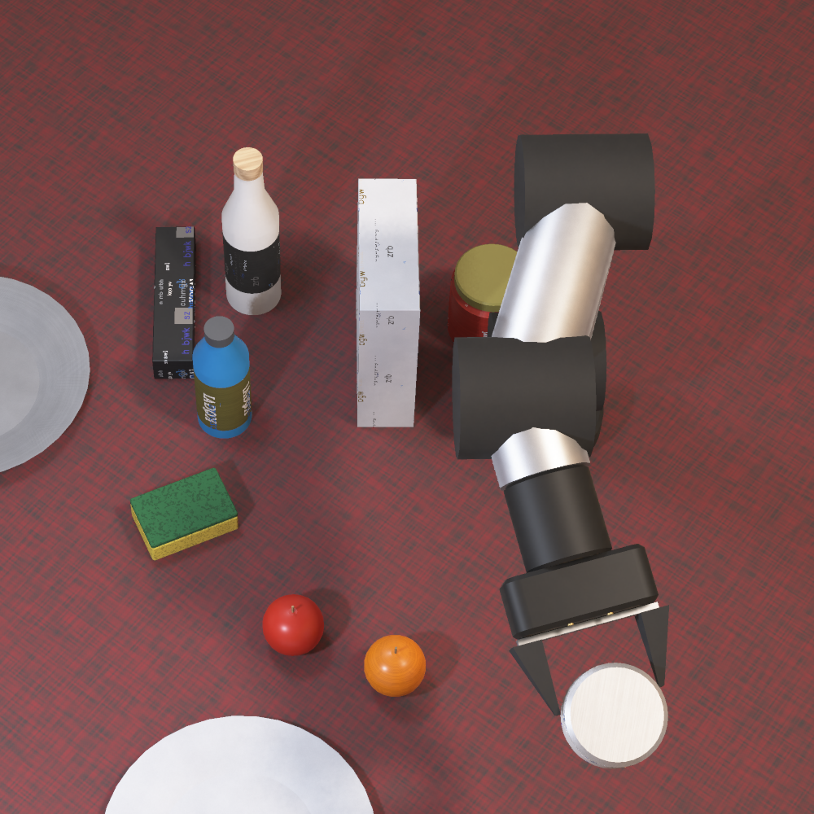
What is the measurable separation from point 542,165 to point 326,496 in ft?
1.812

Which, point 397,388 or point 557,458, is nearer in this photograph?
point 557,458

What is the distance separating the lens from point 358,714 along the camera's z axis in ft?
7.474

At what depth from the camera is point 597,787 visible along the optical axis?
7.359 ft

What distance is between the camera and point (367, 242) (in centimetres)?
232.8

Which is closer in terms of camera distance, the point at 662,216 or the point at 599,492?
the point at 599,492

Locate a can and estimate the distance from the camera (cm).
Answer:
[614,715], 189.7 cm

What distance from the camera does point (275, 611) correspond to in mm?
2279

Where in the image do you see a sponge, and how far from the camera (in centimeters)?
[184, 514], 236.0 centimeters

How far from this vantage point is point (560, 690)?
90.49 inches

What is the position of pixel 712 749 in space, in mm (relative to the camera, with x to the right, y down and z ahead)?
(298, 333, 2269)

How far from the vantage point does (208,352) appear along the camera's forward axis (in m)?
2.342

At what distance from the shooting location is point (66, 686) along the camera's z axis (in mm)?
2285

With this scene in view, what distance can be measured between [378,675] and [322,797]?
12.9cm

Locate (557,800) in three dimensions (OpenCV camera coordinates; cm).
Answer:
(14.5, 37.8, 223.5)

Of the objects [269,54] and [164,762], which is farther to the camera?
[269,54]

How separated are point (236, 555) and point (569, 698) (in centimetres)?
56.9

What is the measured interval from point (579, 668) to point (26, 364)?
677 mm

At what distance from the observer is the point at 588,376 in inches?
75.36
